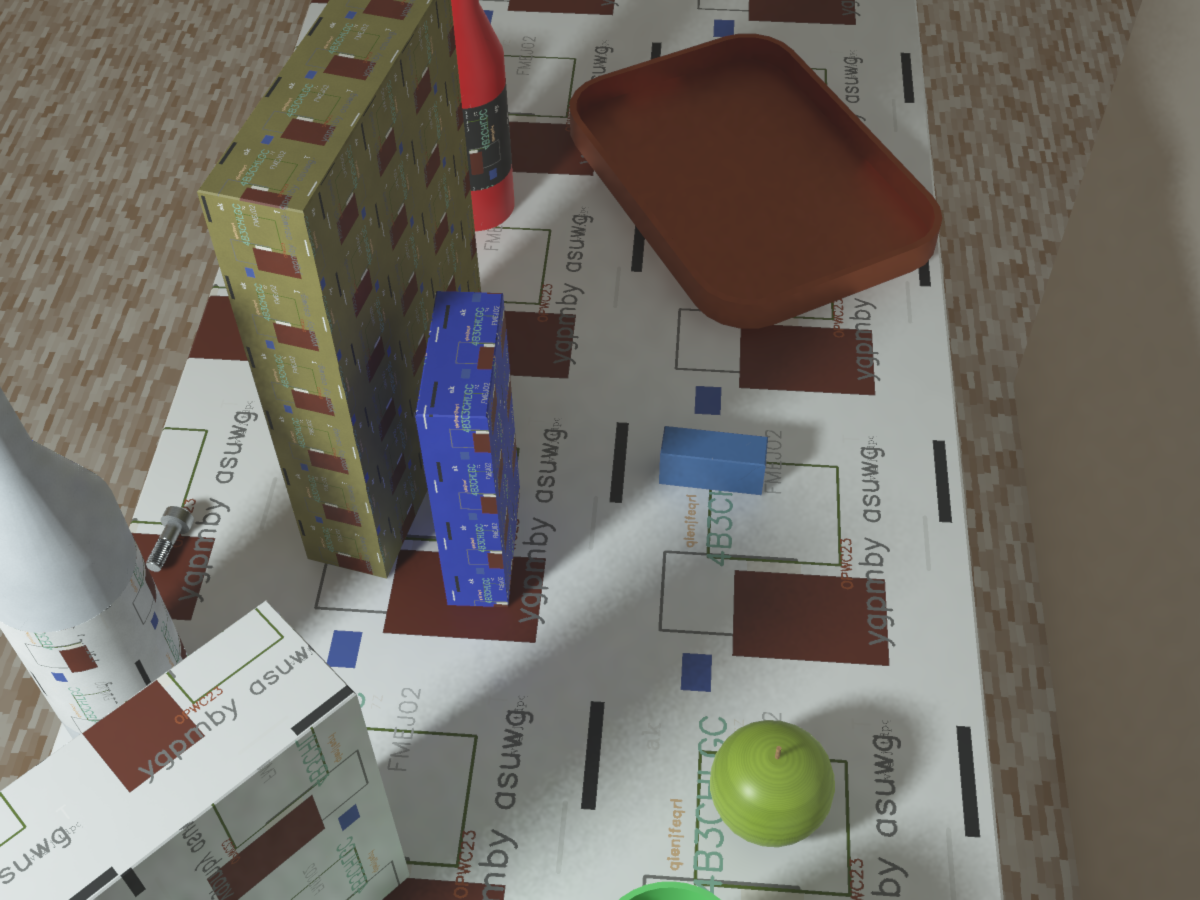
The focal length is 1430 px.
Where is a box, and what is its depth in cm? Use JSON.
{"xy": [348, 261], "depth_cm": 71.2}
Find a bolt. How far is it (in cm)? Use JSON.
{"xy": [174, 527], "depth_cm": 89.5}
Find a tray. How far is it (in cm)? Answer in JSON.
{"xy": [753, 179], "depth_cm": 110.8}
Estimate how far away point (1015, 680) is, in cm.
178.1
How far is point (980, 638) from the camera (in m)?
1.82
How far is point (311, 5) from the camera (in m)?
1.26
